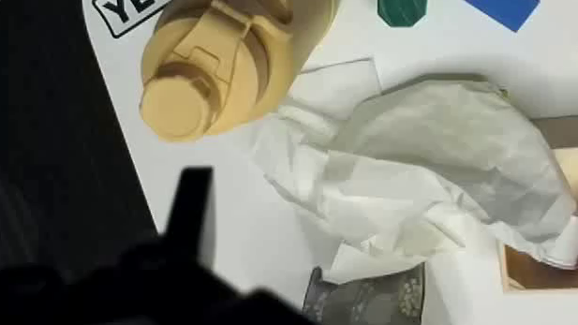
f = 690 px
Q1. How far does the camera sit from the crumpled white sheet located at <451, 149>? Don't use digits.
A1. fifty-seven centimetres

Q2. Depth reading at the surface at <515, 262>? Don't use digits.
A2. sixty-two centimetres

Q3. How much distance separates the camera from the surface at <363, 138>? Don't use digits.
A3. sixty centimetres

Q4. What's the camera's distance to the surface at <356, 200>? Don't use digits.
A4. sixty centimetres

Q5. The surface at <492, 147> is how far from the camera? Don't use digits.
A5. fifty-six centimetres

